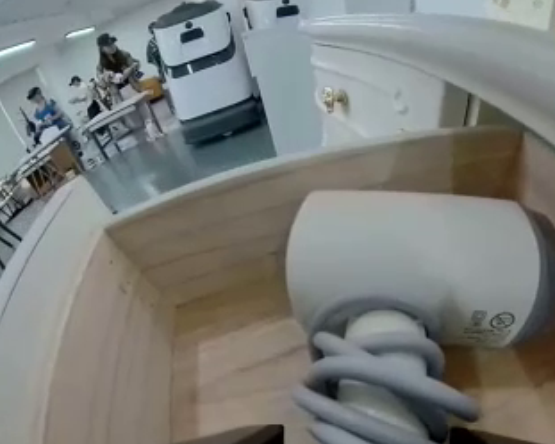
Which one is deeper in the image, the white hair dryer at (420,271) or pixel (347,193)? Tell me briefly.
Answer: The more distant is pixel (347,193).
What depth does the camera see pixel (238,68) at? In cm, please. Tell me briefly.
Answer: 227.3 cm or so.
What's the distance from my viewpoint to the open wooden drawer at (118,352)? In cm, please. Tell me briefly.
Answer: Roughly 12.4 cm.
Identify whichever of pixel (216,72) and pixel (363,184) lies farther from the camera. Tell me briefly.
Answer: Farther: pixel (216,72)
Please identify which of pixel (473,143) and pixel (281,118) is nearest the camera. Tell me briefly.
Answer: Pixel (473,143) is closest.
